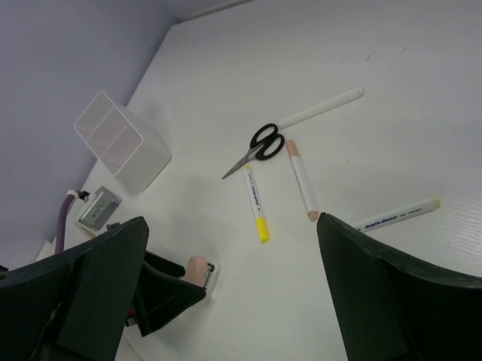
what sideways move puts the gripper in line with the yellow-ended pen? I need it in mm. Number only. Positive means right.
23
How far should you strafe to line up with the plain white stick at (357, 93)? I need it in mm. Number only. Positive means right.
153
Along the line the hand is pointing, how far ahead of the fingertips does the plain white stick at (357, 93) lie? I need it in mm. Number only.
248
